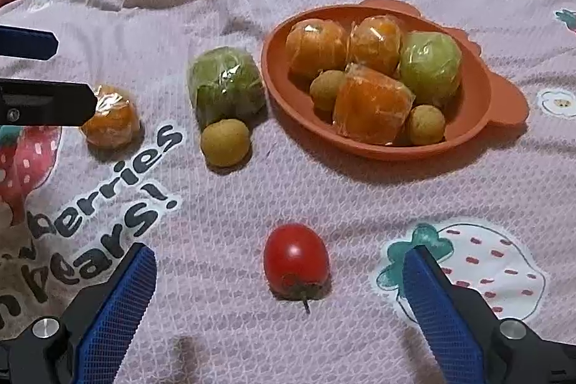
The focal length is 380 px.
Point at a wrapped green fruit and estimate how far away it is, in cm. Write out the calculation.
Position in the image: (225, 81)
Opposite edges: (189, 95), (260, 77)
Size in pixels = sqrt((260 - 189)**2 + (95 - 77)**2) = 73 px
Actual size ~ 4.0 cm
Depth = focal length * actual size / size in pixels = 380 * 4.0 / 73 = 20.8 cm
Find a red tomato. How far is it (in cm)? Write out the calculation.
Position in the image: (296, 260)
Opposite edges: (281, 298), (312, 230)
Size in pixels = sqrt((312 - 281)**2 + (298 - 230)**2) = 75 px
Actual size ~ 3.1 cm
Depth = focal length * actual size / size in pixels = 380 * 3.1 / 75 = 15.7 cm
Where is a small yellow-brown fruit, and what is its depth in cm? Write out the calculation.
Position in the image: (225, 144)
Opposite edges: (202, 152), (250, 135)
Size in pixels = sqrt((250 - 202)**2 + (152 - 135)**2) = 51 px
Actual size ~ 2.6 cm
Depth = focal length * actual size / size in pixels = 380 * 2.6 / 51 = 19.4 cm
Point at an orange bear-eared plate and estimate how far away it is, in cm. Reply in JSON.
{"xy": [495, 91], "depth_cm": 18.9}
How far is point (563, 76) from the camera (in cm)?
20.7
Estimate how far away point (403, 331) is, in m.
0.133
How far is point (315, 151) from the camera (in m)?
0.196
